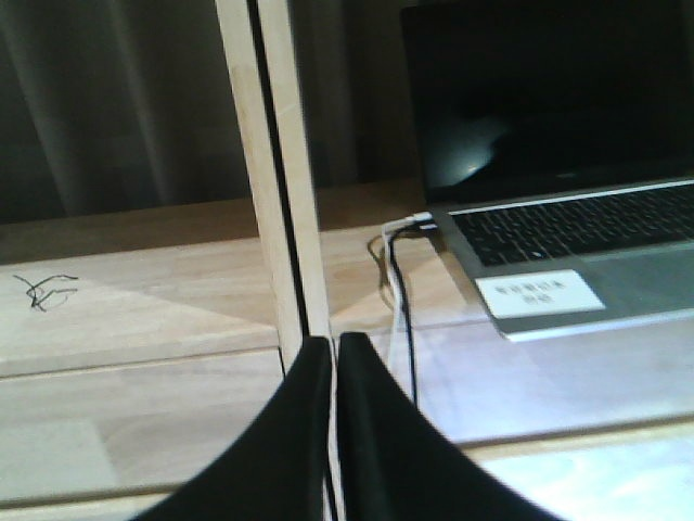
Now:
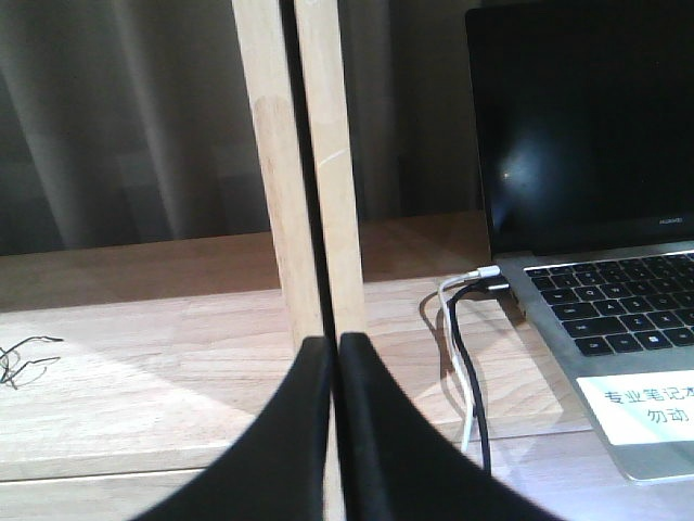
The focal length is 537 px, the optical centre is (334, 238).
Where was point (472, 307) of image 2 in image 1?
[408, 243]
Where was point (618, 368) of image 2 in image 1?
[508, 273]
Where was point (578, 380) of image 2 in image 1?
[477, 280]
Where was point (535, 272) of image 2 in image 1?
[457, 216]
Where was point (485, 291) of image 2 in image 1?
[418, 230]
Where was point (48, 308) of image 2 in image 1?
[61, 258]
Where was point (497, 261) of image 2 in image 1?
[429, 208]
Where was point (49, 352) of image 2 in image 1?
[68, 286]
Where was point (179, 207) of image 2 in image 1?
[167, 181]
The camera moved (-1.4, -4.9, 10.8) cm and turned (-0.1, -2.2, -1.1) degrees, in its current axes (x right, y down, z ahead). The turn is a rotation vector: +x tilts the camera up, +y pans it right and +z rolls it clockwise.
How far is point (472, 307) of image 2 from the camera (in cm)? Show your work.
In image 1: (408, 243)
Lens distortion: small
With the camera's turn undone = (408, 243) rotated by (0.1, 2.2, 1.1) degrees = (429, 244)
Disparity in y = 244 − 307 = -63 px
Pixels from centre = 244 − 238 = 6 px
Depth = (focal length × move down − pixels from centre × move ahead) / disparity = (537 × (-4.9) − 6 × 10.8) / (-63) = (-2631.3 − 64.8) / (-63) = -2696.1 / (-63) = 42.8 cm
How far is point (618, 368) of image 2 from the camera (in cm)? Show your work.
In image 1: (508, 273)
Lens distortion: small
With the camera's turn undone = (508, 273) rotated by (0.1, 2.2, 1.1) degrees = (530, 276)
Disparity in y = 276 − 368 = -92 px
Pixels from centre = 276 − 238 = 38 px
Depth = (focal length × move down − pixels from centre × move ahead) / disparity = (537 × (-4.9) − 38 × 10.8) / (-92) = (-2631.3 − 410.4) / (-92) = -3041.7 / (-92) = 33.1 cm
